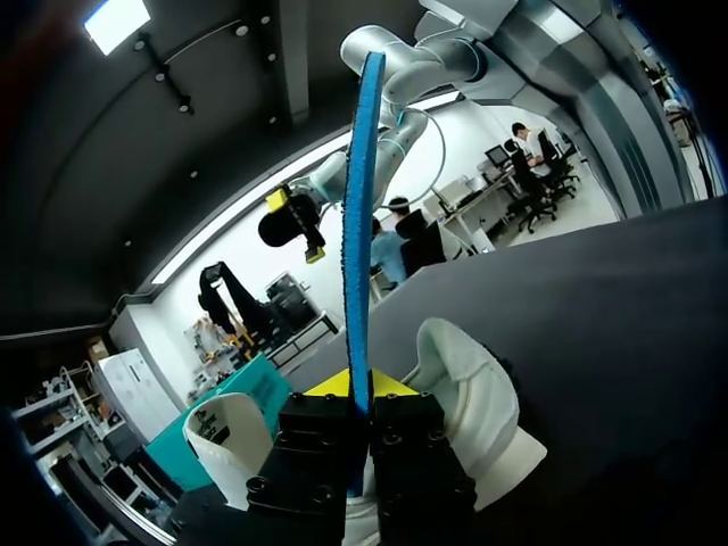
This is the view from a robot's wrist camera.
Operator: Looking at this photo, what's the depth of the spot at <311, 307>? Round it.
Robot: Somewhere near 2.7 m.
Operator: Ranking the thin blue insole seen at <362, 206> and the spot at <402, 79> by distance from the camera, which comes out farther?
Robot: The spot at <402, 79>.
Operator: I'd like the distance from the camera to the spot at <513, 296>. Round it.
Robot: Around 0.3 m.
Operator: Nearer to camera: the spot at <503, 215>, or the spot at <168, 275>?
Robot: Looks like the spot at <168, 275>.
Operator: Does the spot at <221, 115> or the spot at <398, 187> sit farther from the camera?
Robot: The spot at <398, 187>, I'd say.
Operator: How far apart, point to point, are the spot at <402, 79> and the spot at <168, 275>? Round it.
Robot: I get 3.7 m.
